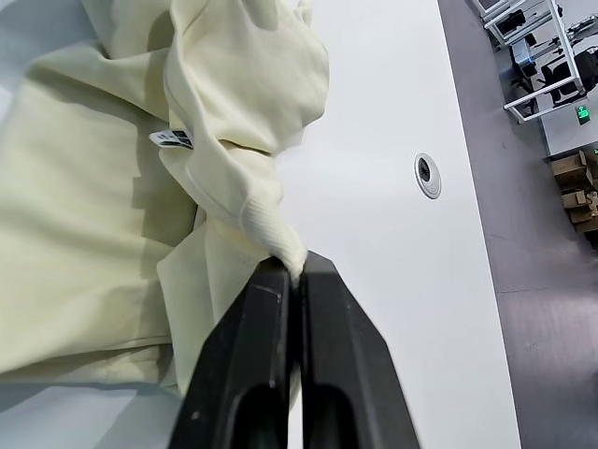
- What depth would a depth sensor at the camera report for the shirt at pixel 92,187?
- approx. 13.1 cm
- Please report the distance between the lens and the spot at 288,156.
- approx. 21.2 cm
- Of the spot at 263,51 and the spot at 174,111, is the latter farther from the camera? (yes/no)
- no
- Measured from the camera, is the spot at 394,241 farther than the spot at 126,401? (yes/no)
- yes
- Camera distance of the spot at 59,262?
- approx. 11.9 cm
